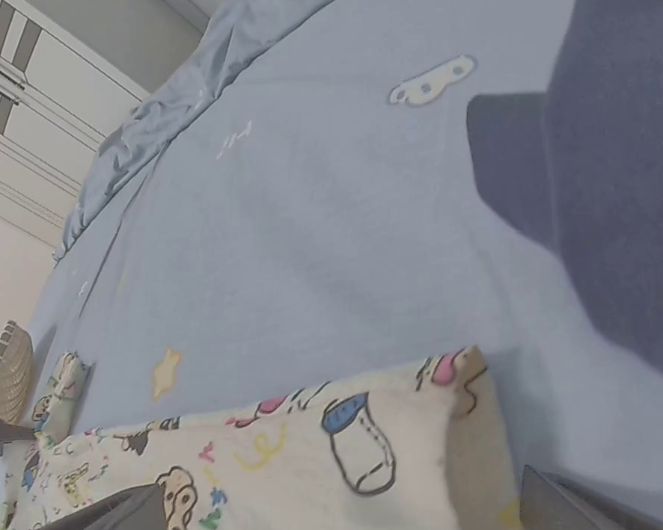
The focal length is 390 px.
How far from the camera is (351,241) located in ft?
0.575

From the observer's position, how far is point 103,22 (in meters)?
1.147

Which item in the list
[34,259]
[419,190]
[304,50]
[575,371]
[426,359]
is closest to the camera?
[575,371]

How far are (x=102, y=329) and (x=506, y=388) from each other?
0.412 metres

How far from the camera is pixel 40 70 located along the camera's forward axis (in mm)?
1127

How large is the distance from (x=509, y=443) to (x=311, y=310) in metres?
0.100

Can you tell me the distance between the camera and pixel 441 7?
0.243 m

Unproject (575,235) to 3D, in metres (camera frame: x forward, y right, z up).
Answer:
(0.051, 0.035, 0.005)

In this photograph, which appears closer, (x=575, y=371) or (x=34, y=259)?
(x=575, y=371)

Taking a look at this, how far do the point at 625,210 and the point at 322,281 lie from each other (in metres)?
0.137

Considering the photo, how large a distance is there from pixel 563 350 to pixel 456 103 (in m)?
0.132

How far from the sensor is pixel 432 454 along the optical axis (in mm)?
90

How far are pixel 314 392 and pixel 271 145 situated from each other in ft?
0.728

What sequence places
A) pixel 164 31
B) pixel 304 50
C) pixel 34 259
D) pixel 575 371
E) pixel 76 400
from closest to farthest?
pixel 575 371
pixel 76 400
pixel 304 50
pixel 164 31
pixel 34 259

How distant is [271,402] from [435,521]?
8.3cm

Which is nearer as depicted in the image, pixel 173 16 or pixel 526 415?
pixel 526 415

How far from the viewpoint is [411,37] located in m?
0.244

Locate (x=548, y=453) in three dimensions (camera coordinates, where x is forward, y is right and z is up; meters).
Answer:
(0.080, 0.053, -0.045)

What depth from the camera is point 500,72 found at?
16.8 centimetres

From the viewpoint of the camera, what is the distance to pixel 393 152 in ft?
0.624

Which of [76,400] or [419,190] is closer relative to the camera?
[419,190]

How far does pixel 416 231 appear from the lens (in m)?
0.151

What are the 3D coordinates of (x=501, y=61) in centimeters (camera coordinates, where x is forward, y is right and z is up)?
(17.1, 8.3, 10.1)
